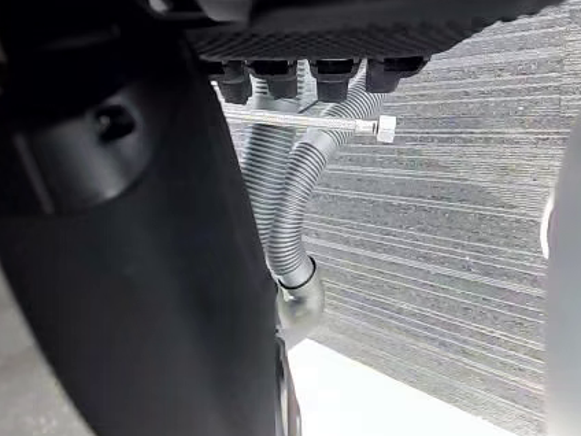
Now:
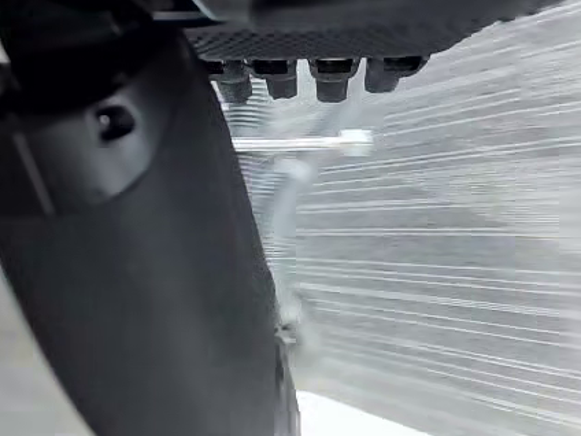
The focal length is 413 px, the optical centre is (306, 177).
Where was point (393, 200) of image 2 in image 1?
[409, 171]
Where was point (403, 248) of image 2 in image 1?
[411, 217]
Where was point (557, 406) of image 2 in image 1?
[533, 376]
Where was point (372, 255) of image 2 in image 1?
[380, 220]
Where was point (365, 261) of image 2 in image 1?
[372, 224]
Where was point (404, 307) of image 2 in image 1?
[404, 271]
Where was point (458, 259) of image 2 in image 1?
[462, 234]
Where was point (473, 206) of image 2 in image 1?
[486, 186]
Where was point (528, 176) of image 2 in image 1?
[544, 164]
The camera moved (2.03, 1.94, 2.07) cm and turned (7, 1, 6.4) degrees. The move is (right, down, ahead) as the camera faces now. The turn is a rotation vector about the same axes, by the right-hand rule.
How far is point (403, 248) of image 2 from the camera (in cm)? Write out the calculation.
Match in image 1: (411, 217)
Lens distortion: small
With the camera's turn undone = (411, 217) rotated by (-7, -1, -6.4) degrees = (412, 257)
Parallax in x = 412 - 403 = 9 px, too small to triangulate
Estimated depth ~ 72.1 cm
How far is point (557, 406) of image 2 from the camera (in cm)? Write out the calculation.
Match in image 1: (533, 376)
Lens distortion: small
With the camera's turn undone = (533, 376) rotated by (-7, -1, -6.4) degrees = (563, 411)
Parallax in x = 563 - 557 = 6 px, too small to triangulate
Estimated depth ~ 60.2 cm
